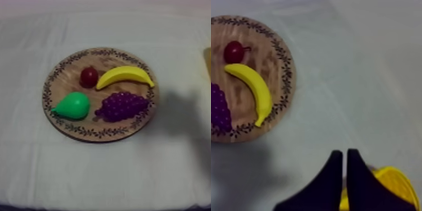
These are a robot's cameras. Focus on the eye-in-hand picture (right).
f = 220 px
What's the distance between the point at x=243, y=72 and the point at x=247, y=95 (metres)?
roughly 0.05 m
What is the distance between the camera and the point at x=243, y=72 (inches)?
roughly 17 in
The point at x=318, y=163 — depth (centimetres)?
roughly 46 cm
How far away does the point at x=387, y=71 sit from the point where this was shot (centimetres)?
roughly 61 cm
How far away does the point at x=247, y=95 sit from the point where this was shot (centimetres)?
roughly 45 cm
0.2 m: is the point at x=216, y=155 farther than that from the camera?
yes
